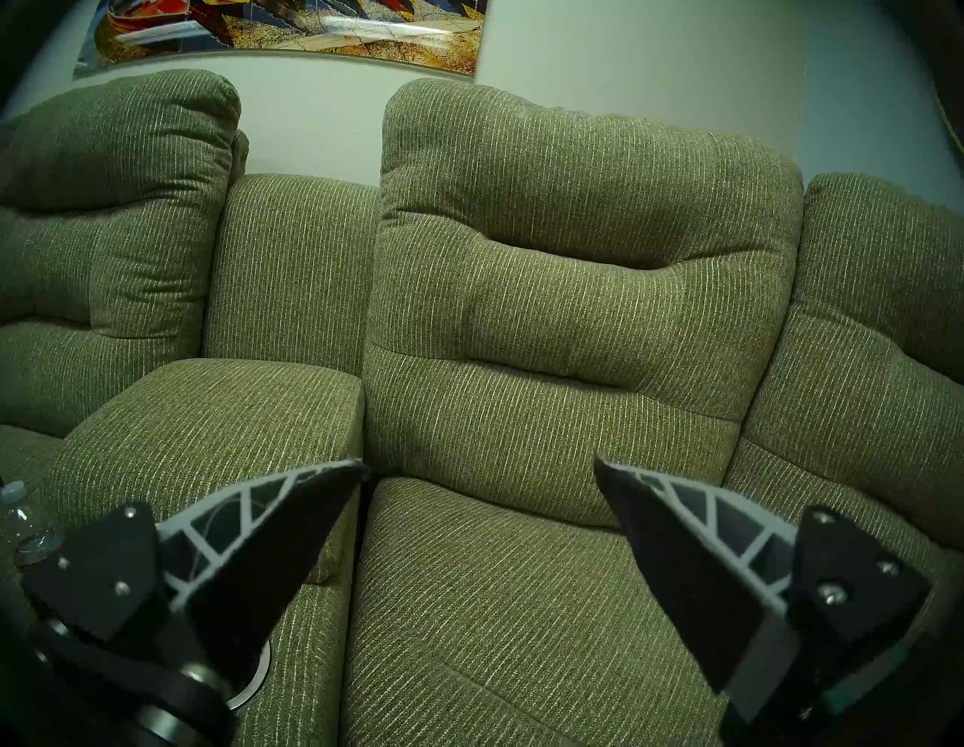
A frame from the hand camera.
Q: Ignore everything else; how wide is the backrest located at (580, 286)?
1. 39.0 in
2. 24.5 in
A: 2. 24.5 in
